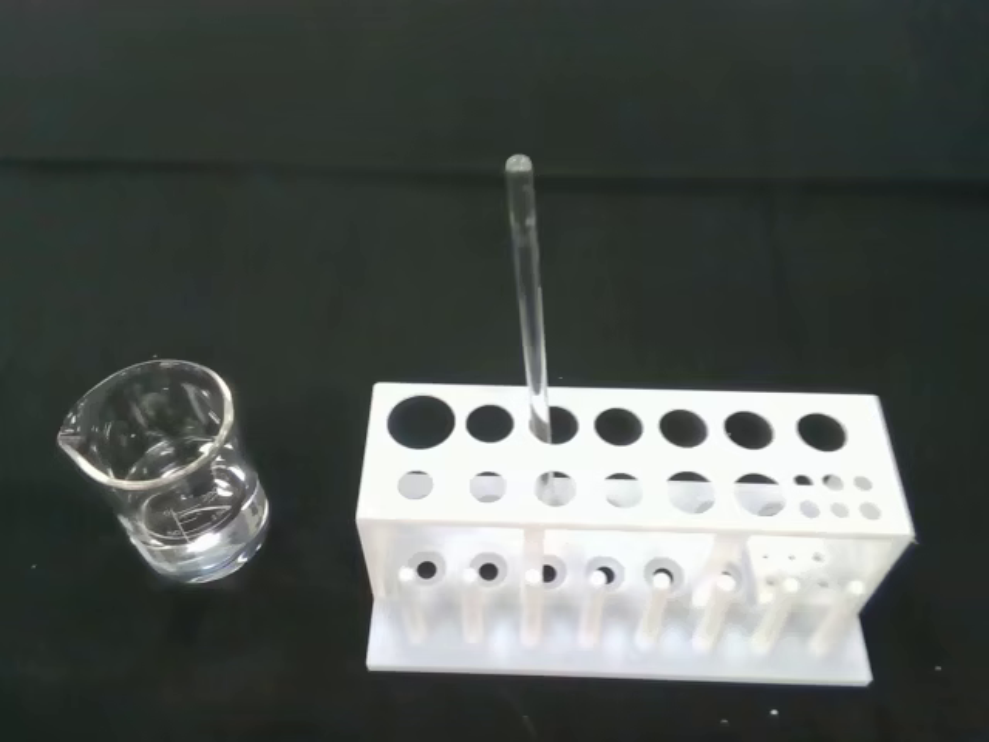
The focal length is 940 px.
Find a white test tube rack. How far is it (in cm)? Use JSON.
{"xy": [716, 540], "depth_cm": 39.2}
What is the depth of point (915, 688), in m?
0.434
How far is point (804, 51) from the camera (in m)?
0.742
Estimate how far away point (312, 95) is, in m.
0.702
